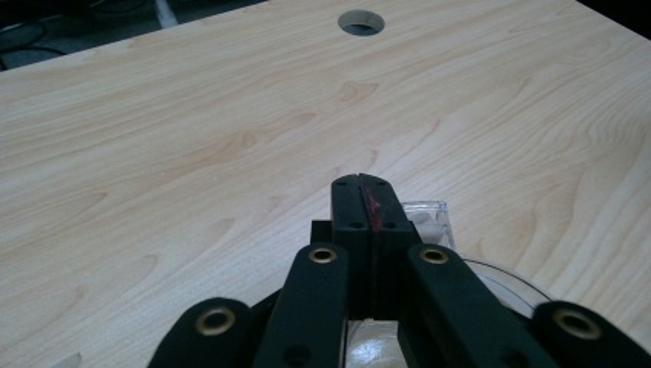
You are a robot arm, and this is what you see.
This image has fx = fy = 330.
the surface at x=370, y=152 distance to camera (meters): 0.254
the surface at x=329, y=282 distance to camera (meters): 0.063
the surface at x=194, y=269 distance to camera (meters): 0.201
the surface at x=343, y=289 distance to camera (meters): 0.062
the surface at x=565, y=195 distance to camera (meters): 0.238
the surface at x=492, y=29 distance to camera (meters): 0.350
